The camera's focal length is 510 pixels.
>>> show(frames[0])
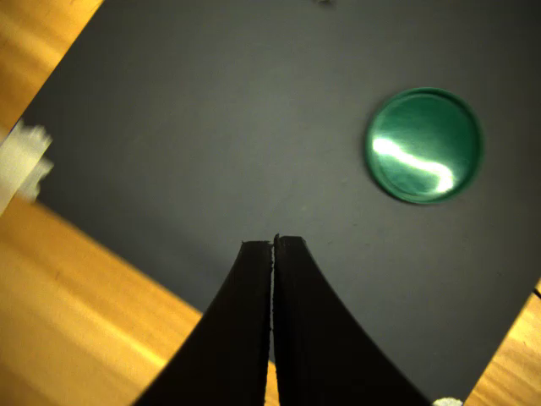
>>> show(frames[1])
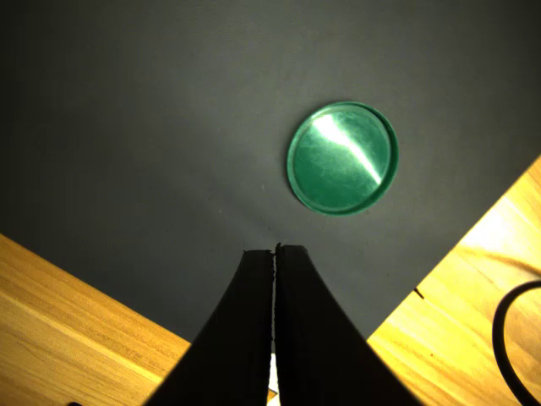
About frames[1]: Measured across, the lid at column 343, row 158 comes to 7.6cm.
